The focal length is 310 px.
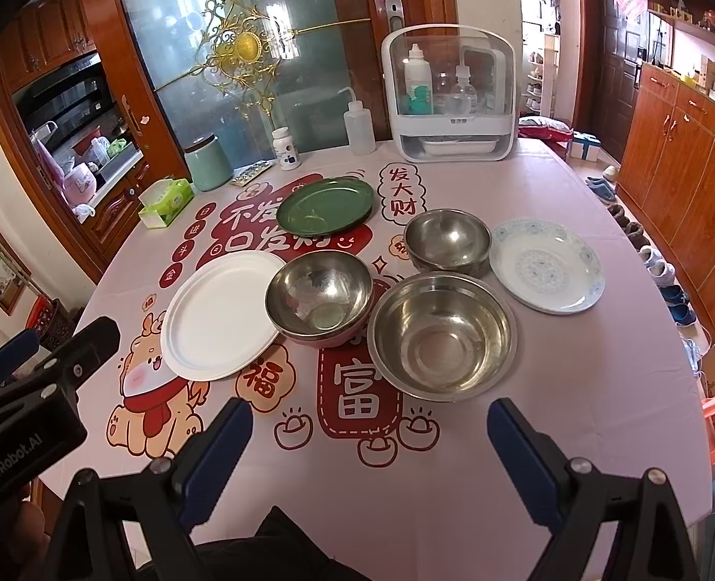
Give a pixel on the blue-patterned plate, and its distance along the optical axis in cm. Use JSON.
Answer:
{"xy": [548, 266], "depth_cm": 37.1}

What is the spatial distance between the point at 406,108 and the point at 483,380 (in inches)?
20.27

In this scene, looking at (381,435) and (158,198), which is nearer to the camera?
(381,435)

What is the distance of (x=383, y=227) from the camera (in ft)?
1.60

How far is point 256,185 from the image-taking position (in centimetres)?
67.5

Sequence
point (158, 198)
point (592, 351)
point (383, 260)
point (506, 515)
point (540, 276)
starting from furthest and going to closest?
point (158, 198), point (383, 260), point (540, 276), point (592, 351), point (506, 515)

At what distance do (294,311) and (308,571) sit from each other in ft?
0.91

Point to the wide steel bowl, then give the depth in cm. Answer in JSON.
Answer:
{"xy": [441, 338], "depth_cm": 34.2}

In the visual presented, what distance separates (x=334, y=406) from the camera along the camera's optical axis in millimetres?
312

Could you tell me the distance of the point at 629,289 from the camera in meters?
0.33

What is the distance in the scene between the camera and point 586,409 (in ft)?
0.81

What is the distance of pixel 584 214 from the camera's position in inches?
17.36

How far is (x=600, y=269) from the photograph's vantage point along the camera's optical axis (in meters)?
0.33

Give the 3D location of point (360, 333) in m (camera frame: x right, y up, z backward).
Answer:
(0.003, -0.051, -0.365)

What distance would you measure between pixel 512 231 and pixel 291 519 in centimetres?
46.2

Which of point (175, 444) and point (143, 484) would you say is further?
point (175, 444)

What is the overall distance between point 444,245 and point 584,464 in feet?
1.15

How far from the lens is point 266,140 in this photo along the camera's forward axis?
0.76 m

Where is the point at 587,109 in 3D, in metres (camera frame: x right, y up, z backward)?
(2.220, 1.853, -2.009)

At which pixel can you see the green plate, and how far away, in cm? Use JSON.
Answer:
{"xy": [325, 207], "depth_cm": 54.1}

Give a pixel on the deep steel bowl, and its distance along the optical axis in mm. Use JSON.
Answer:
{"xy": [446, 241], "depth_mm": 391}
